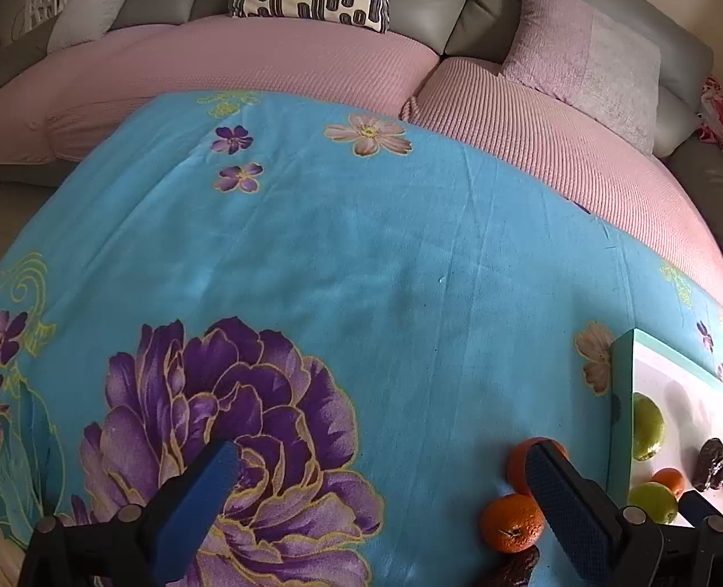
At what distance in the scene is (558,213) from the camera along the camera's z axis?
32.2cm

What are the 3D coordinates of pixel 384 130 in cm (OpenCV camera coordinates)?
(2.3, -17.4, 33.8)

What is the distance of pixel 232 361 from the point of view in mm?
185

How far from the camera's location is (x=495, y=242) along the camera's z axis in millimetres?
277

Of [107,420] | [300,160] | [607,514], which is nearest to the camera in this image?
[607,514]

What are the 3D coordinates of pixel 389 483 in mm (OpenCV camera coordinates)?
(14, 100, 163)

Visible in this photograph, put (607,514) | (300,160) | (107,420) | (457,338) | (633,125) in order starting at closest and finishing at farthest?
1. (607,514)
2. (107,420)
3. (457,338)
4. (300,160)
5. (633,125)

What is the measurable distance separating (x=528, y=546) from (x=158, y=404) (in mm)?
221

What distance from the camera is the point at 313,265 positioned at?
233 mm

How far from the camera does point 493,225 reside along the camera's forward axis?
0.288 meters

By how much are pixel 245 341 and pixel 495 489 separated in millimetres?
173

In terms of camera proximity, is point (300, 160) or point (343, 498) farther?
point (300, 160)

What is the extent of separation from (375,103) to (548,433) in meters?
0.443

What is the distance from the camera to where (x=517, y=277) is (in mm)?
261

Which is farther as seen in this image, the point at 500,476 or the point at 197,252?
the point at 197,252

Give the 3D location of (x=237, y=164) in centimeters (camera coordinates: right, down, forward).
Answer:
(-10.9, -11.6, 27.7)

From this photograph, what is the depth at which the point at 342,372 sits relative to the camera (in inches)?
7.64

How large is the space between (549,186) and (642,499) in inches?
13.64

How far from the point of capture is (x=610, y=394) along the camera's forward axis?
21.7 centimetres

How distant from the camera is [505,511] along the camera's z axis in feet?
0.469

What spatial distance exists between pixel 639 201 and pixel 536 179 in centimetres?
24.3

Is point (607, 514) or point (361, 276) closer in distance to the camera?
point (607, 514)

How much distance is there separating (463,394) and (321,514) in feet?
0.359
